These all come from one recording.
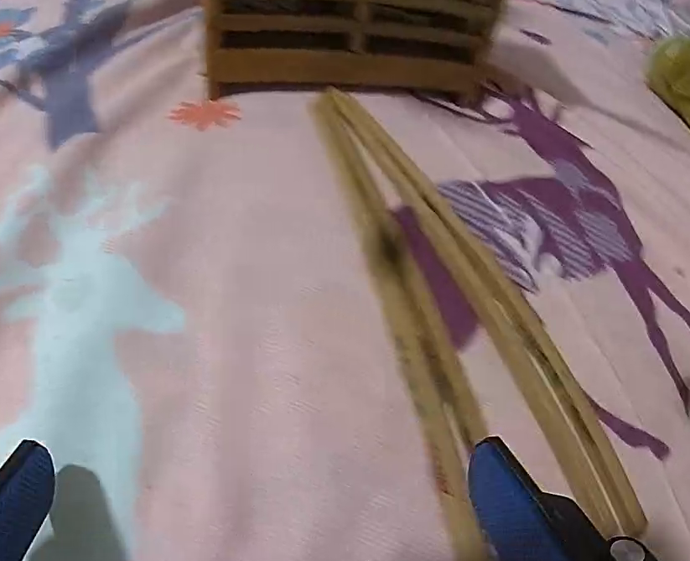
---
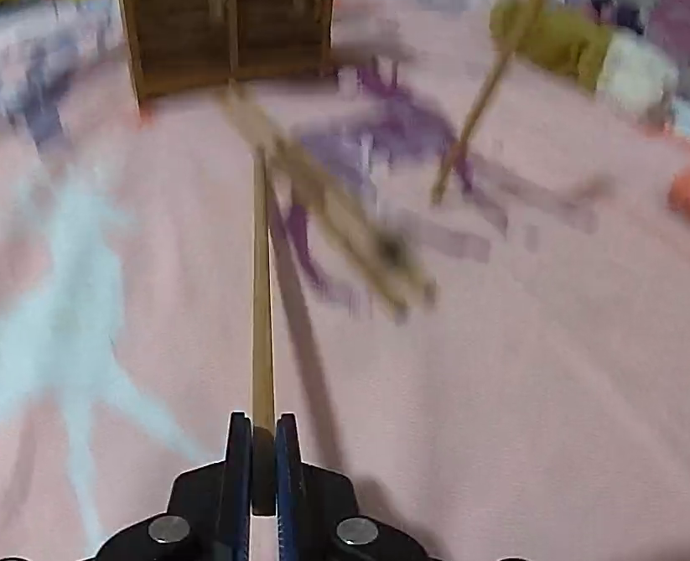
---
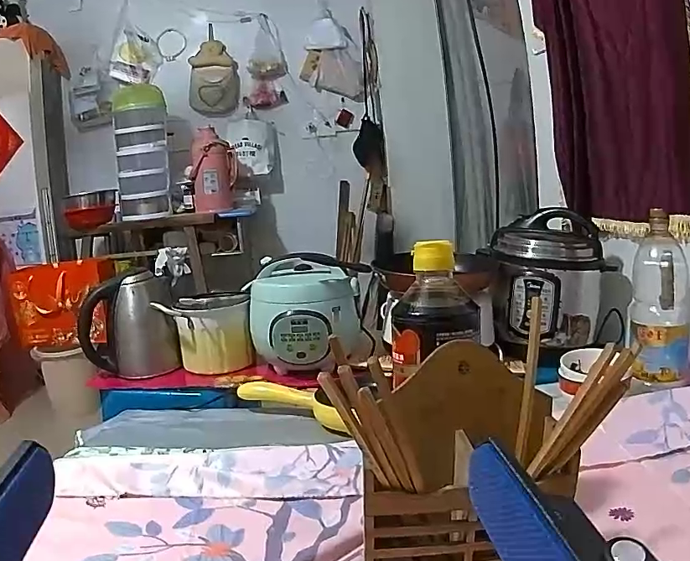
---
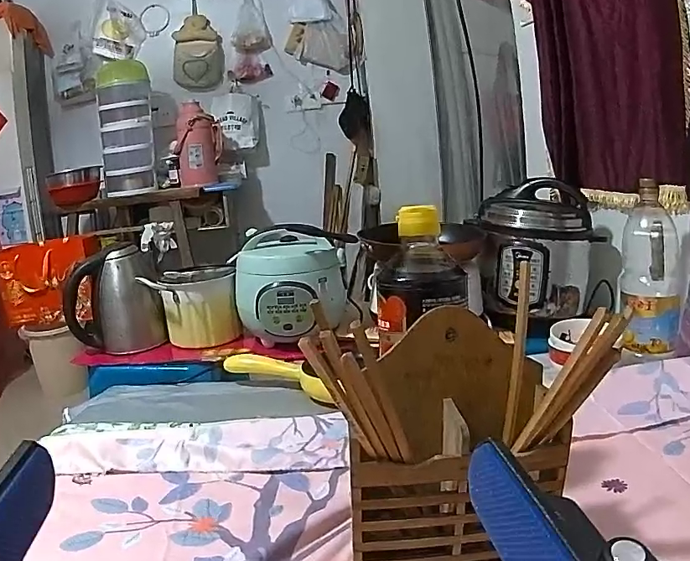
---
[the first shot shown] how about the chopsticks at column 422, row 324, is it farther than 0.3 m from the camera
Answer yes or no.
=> No
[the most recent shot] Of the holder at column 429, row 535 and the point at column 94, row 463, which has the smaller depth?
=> the holder at column 429, row 535
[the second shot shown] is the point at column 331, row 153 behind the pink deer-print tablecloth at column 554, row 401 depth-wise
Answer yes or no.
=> Yes
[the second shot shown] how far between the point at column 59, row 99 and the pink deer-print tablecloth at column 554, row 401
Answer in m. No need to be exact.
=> ~0.36 m
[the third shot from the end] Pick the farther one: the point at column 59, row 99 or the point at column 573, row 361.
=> The point at column 59, row 99 is the more distant one.
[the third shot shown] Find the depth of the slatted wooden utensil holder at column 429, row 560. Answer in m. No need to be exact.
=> 0.31 m.
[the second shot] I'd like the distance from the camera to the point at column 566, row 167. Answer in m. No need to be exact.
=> Roughly 0.32 m.
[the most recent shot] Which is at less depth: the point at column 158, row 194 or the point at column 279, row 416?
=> The point at column 279, row 416 is nearer the lens.
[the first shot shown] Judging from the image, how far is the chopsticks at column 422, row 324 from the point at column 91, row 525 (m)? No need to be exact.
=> Roughly 0.11 m.
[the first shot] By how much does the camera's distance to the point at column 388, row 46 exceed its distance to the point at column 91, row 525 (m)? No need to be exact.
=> Just about 0.13 m.
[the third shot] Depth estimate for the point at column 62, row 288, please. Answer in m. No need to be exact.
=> The depth is 1.82 m.
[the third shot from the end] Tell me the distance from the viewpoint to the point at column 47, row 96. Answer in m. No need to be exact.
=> 0.32 m from the camera.
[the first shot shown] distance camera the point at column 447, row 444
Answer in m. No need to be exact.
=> 0.14 m.
